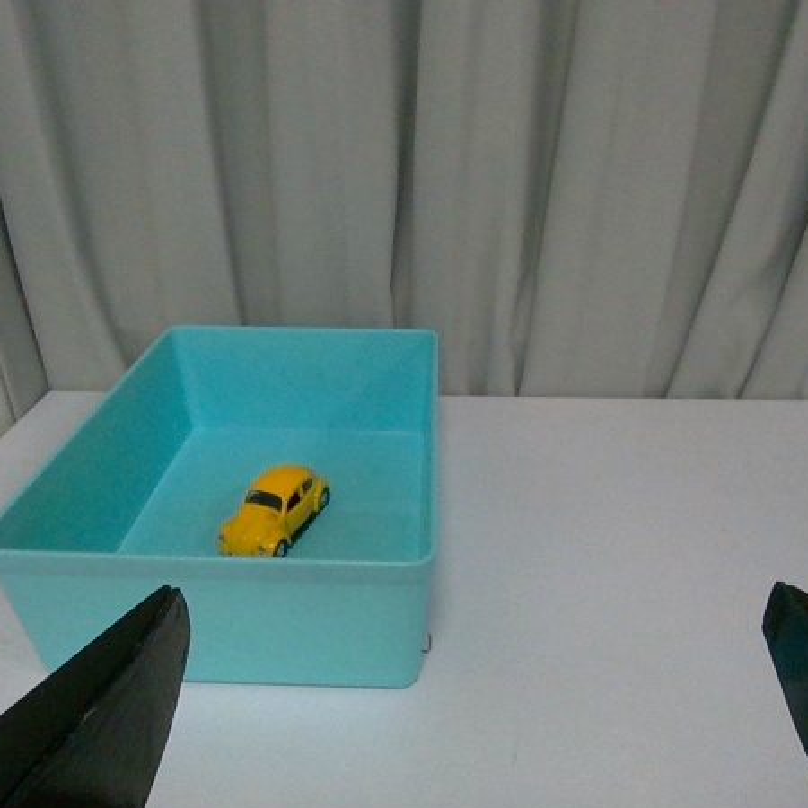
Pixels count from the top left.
Query: What's the along-axis gap between the gripper tips and the toy at (288,494)? Measure in inches. A rough figure will do. Spell it out.
Result: thirteen inches
Query: How much do the fingers need to go left or right to get in line with the toy at (288,494)? Measure in inches. A rough figure will do. Spell it out.
Result: left by three inches
